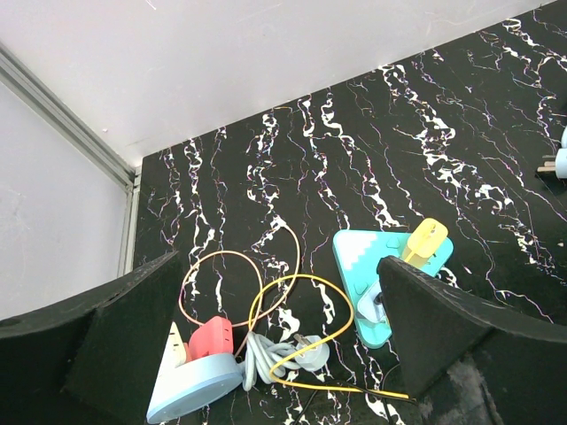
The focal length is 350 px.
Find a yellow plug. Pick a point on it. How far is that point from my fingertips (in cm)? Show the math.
Where the fingertips would meet: at (280, 260), depth ≈ 14.9 cm
Yellow plug: at (430, 234), depth ≈ 34.8 cm
Forward = object depth - fingertip depth = 34.8 - 14.9 = 19.9 cm
Right of the fingertips ≈ 14.9 cm
Down from the fingertips ≈ -0.1 cm
Distance = sqrt(forward^2 + right^2 + down^2) = sqrt(19.9^2 + 14.9^2 + (-0.1)^2) = 24.9 cm
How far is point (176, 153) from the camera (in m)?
0.677
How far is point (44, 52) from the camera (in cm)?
50.9
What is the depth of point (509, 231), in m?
0.406
